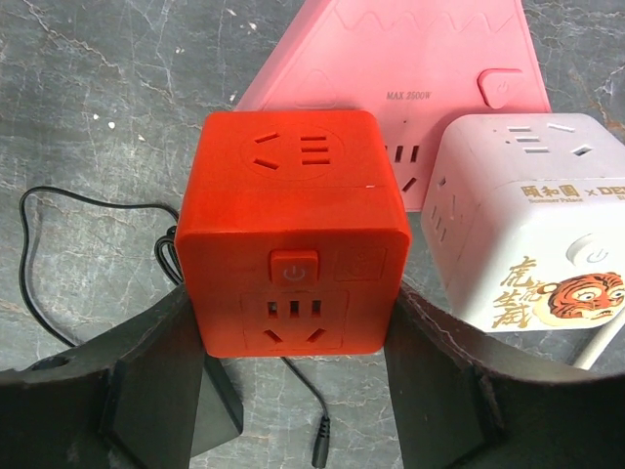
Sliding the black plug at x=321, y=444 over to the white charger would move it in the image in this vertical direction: up.
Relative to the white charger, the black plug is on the left in the image.
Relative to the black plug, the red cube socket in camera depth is closer.
